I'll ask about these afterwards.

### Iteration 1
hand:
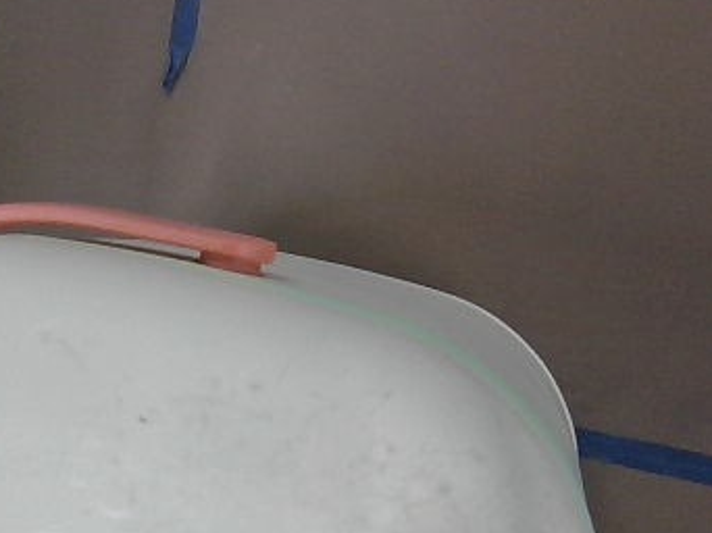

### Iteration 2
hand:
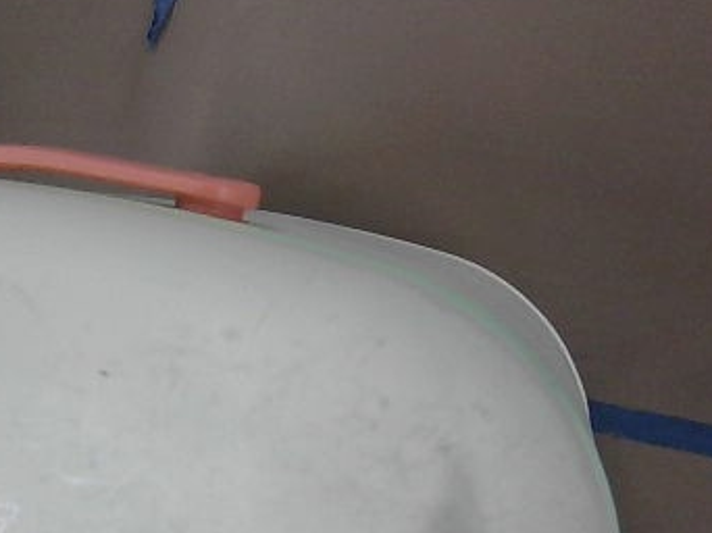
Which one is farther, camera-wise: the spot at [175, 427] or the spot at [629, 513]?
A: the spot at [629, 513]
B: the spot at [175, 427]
A: the spot at [629, 513]
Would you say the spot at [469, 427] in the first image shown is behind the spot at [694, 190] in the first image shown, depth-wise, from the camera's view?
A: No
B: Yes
A: No
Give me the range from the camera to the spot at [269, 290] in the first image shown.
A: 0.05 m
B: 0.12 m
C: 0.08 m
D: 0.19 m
D: 0.19 m
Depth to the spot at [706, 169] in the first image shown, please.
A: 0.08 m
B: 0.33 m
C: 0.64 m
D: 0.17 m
B: 0.33 m
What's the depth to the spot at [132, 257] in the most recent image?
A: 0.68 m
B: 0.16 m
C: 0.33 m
B: 0.16 m
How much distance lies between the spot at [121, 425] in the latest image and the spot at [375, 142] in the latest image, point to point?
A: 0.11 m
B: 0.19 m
B: 0.19 m
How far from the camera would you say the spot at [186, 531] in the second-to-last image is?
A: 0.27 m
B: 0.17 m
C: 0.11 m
B: 0.17 m
